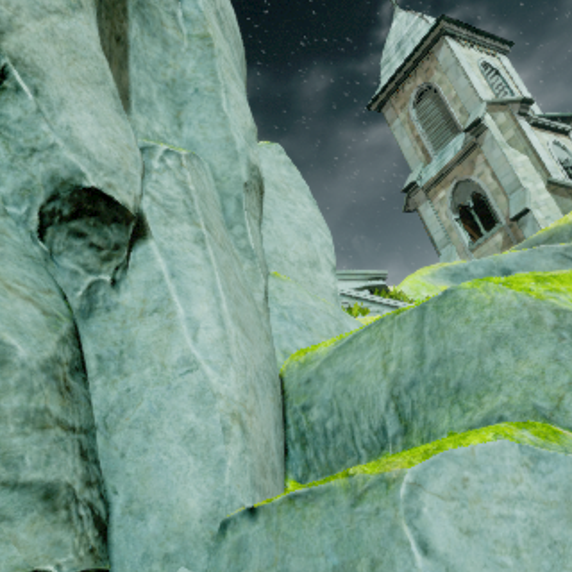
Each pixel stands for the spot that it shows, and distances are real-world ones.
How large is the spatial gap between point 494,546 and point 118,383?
1479 millimetres

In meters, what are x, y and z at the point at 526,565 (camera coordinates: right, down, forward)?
(0.70, 0.82, 1.66)

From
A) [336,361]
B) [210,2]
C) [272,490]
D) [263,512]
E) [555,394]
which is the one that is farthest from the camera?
[210,2]

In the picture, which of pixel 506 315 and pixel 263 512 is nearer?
pixel 263 512

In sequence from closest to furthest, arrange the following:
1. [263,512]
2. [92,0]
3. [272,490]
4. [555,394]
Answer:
[263,512] → [555,394] → [272,490] → [92,0]

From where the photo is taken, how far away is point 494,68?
1195 inches

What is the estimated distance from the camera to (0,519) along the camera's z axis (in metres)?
1.59

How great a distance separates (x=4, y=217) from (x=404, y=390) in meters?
1.95

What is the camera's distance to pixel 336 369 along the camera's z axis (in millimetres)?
3165

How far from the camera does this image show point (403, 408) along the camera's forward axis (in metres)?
2.81

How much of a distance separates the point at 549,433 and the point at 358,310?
209 inches

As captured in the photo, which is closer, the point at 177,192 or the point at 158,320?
the point at 158,320

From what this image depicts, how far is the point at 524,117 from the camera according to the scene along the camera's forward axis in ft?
86.7

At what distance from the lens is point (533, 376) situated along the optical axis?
2.43m

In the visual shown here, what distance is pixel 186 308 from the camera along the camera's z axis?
249 centimetres

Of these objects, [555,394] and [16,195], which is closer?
[16,195]

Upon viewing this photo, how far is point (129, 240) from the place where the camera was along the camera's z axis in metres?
2.44

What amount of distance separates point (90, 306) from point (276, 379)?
120 cm

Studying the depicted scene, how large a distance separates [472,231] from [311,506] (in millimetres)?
31494

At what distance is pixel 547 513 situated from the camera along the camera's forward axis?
1.72 m

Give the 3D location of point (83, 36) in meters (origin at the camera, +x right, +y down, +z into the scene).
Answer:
(-0.92, -1.11, 2.60)

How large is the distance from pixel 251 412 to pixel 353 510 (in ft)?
2.64

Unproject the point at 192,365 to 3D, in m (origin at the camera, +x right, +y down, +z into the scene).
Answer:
(-0.40, 0.34, 2.35)
